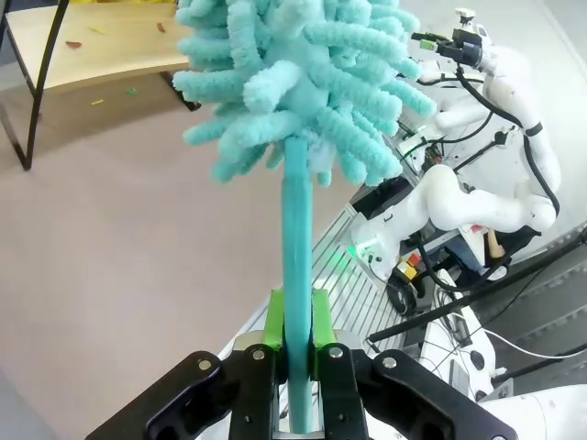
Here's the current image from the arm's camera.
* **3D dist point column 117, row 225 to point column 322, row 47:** 47 centimetres
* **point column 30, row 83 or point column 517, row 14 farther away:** point column 517, row 14
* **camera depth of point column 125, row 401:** 35 centimetres
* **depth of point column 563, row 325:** 223 centimetres
